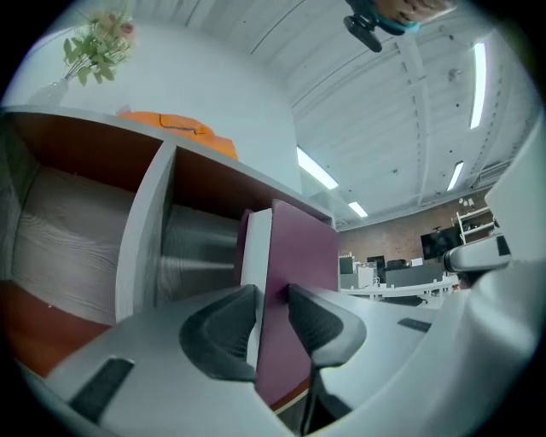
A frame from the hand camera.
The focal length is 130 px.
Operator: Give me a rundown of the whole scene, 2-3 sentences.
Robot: A gripper with black fingertips is holding a dark maroon book at a white shelf unit with reddish-brown inside panels. Flowers and something orange sit on top of the shelf. Behind it is a big room with a white ceiling, strip lights, a brick-toned wall and office-type furniture.
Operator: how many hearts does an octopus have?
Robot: An octopus has three hearts.
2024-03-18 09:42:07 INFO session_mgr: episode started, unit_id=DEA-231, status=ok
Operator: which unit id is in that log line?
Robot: DEA-231
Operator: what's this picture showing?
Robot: It shows a robot-style gripper grasping a maroon book by a shelf in a large, bright room.
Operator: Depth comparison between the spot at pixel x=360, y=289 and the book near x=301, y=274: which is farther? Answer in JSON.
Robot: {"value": "spot at pixel x=360, y=289"}
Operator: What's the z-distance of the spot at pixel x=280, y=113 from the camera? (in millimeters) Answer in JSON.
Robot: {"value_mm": 535}
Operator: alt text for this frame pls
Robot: Wrist-camera view of a gripper holding a maroon book at a cubby shelf.
